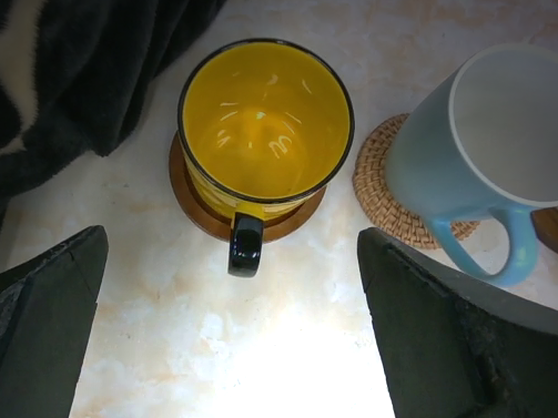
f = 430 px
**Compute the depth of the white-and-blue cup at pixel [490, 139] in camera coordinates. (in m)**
0.264

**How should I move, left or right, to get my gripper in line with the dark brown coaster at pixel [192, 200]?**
left

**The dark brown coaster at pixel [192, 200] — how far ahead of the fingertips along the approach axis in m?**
0.094

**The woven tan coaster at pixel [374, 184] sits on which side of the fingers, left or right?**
right

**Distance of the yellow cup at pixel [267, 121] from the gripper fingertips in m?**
0.159

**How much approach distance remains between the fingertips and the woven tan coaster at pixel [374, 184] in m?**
0.113

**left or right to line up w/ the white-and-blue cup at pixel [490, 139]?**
right

